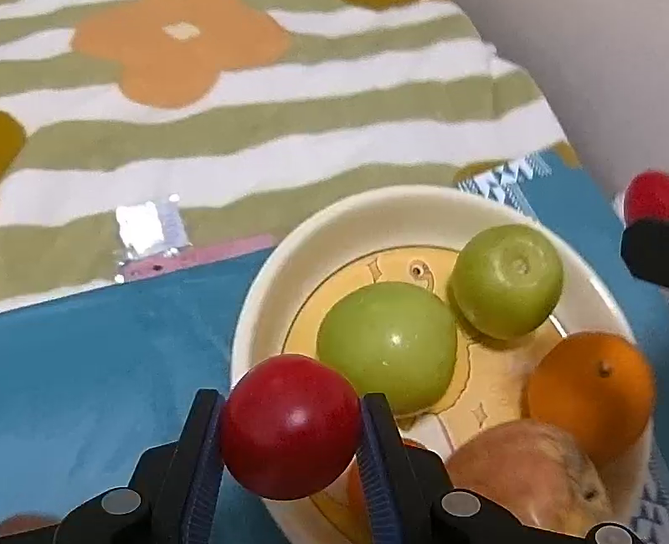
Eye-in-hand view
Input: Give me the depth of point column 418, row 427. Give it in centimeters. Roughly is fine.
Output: 22 centimeters
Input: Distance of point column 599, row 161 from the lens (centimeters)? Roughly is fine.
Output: 83 centimeters
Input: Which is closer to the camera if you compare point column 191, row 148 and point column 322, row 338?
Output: Point column 322, row 338
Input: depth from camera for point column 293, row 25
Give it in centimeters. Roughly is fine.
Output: 68 centimeters
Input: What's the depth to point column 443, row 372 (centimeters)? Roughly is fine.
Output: 19 centimeters
